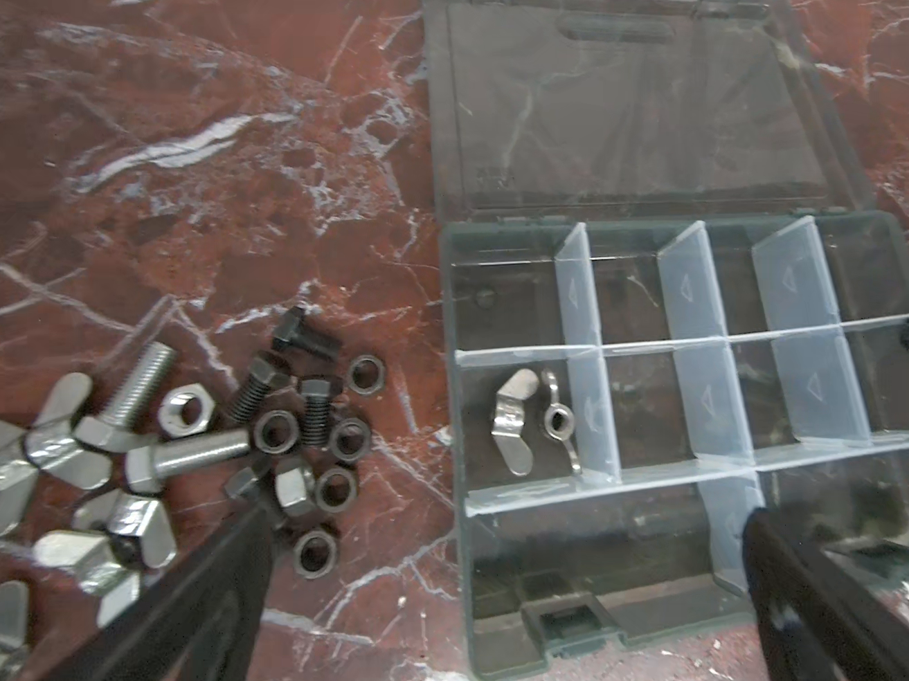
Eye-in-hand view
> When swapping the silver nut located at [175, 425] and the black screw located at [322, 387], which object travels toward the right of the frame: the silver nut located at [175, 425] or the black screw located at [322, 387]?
the silver nut
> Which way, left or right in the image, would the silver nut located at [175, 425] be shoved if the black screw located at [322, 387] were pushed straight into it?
left
